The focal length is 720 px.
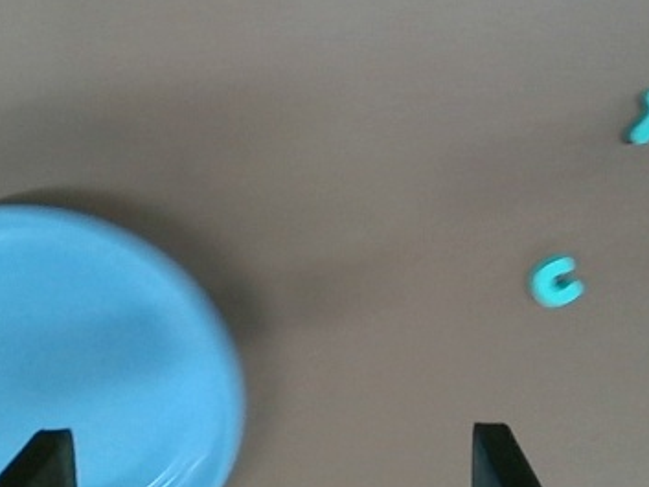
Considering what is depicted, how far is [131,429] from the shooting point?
36.7 cm

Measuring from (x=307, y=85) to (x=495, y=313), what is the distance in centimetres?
15.1

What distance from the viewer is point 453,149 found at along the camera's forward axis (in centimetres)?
33.8

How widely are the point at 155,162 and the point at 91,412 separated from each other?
0.132m

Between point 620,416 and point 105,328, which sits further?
point 620,416

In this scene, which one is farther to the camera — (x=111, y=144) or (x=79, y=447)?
(x=79, y=447)

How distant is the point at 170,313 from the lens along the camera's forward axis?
0.344m

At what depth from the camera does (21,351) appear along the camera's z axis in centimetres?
34.8

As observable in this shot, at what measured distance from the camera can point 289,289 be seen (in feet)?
1.161

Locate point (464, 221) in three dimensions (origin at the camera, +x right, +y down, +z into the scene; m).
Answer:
(0.068, -0.011, 0.350)

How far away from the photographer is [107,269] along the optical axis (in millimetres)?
336

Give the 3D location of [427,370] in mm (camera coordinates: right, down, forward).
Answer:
(53, 65, 376)

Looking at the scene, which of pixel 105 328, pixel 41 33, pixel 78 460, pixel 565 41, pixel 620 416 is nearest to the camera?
pixel 41 33

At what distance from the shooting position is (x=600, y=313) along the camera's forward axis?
0.374 meters

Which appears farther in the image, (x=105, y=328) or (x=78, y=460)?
(x=78, y=460)

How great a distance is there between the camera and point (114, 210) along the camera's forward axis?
333 mm

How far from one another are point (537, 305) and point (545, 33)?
137 millimetres

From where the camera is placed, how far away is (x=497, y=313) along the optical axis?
369 mm

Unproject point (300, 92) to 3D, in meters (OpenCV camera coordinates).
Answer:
(-0.011, -0.069, 0.323)

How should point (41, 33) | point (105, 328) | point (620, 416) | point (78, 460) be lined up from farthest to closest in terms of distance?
point (620, 416)
point (78, 460)
point (105, 328)
point (41, 33)

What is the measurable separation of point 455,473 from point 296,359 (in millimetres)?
112

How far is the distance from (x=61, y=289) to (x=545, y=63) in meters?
0.251

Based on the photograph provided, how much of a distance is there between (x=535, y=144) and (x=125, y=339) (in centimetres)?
21.9
